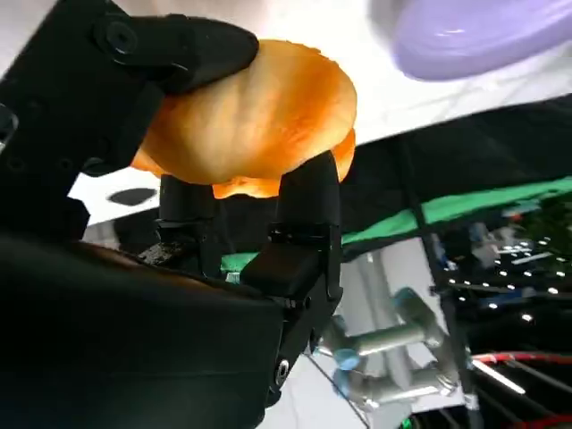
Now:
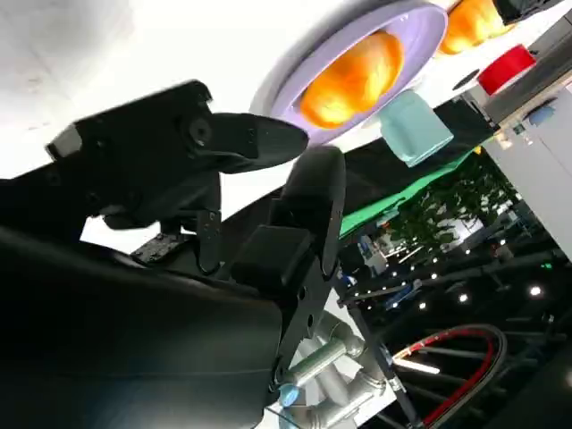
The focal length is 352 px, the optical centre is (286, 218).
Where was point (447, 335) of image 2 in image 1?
[546, 358]
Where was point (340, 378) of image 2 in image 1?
[408, 362]
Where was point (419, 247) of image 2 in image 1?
[545, 253]
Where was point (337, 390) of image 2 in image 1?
[401, 372]
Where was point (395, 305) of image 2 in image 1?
[493, 306]
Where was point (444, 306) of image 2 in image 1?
[552, 325]
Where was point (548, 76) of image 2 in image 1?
out of view
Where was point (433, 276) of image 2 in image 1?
[551, 290]
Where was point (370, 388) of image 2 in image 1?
[438, 384]
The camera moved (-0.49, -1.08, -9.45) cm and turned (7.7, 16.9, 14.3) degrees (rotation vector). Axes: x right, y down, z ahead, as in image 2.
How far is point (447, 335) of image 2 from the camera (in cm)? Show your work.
In image 1: (546, 358)
Lens distortion: small
Without the rotation = (546, 358) rotated by (-7.7, -16.9, -14.3) degrees = (447, 337)
Parallax in y = 337 - 335 = 2 px, too small to triangulate
Estimated depth: about 509.9 cm
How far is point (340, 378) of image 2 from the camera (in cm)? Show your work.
In image 1: (408, 362)
Lens distortion: small
Without the rotation = (408, 362) rotated by (-7.7, -16.9, -14.3) degrees = (341, 385)
Parallax in y = 385 - 378 = 7 px, too small to triangulate
Estimated depth: about 171.1 cm
